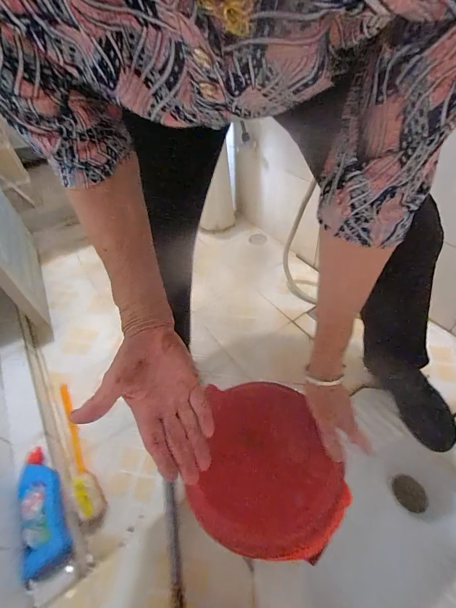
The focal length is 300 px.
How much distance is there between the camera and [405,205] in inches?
10.63

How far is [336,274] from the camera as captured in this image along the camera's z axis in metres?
0.36

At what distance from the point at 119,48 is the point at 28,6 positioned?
1.84 inches

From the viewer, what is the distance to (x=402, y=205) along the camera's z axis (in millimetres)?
270

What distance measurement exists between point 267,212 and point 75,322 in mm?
857

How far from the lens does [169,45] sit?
18.2cm

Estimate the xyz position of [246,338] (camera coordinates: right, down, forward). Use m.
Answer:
(0.067, 0.122, 1.054)

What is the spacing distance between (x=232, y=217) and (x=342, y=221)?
1.15 metres

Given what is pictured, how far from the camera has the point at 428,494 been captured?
0.78 m

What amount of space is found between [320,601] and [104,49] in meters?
0.94

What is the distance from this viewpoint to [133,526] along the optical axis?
0.68m

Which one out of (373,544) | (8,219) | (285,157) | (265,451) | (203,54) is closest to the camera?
(203,54)

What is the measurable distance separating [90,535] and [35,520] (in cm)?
12.5

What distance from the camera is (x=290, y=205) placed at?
3.605ft

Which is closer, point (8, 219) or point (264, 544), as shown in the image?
point (264, 544)

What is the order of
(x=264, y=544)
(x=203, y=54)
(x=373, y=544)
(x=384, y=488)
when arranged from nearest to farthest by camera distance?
1. (x=203, y=54)
2. (x=264, y=544)
3. (x=373, y=544)
4. (x=384, y=488)

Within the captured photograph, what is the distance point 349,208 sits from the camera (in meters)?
0.27

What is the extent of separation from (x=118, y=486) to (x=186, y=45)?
863 millimetres

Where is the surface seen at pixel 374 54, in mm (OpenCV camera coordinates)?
(102, -174, 206)

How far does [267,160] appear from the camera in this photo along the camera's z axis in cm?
108.2

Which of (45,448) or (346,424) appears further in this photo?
(45,448)

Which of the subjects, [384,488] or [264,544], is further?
[384,488]

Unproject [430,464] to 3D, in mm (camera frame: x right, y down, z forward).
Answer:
(502, 397, 731)
